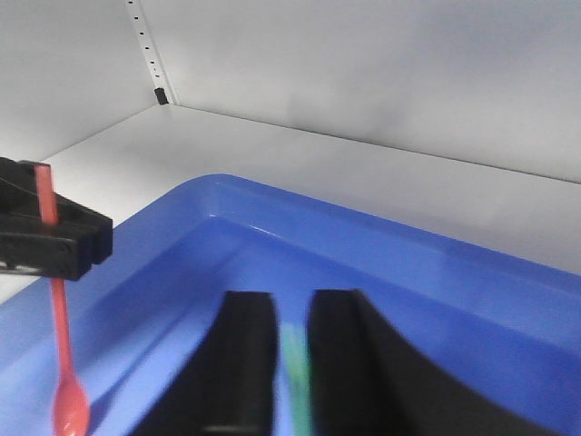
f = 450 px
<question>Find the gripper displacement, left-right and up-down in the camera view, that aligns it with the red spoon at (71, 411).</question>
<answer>110 millimetres left and 110 millimetres down, roughly.</answer>
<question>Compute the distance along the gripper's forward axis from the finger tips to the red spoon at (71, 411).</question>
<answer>Estimated 76 millimetres.</answer>
